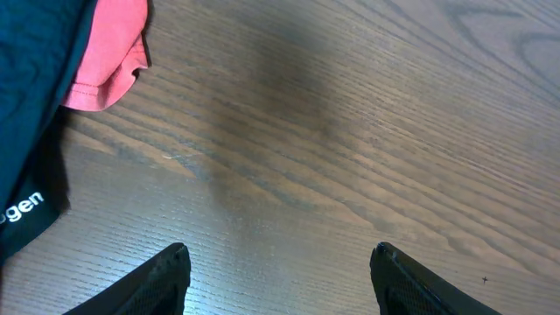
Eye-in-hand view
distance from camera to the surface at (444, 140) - 28.4 cm
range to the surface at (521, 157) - 30.5 cm
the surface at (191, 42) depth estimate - 23.8 cm
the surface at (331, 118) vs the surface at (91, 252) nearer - the surface at (91, 252)
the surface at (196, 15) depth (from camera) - 24.2 cm
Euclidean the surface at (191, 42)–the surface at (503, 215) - 34.6 cm
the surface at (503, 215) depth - 28.9 cm
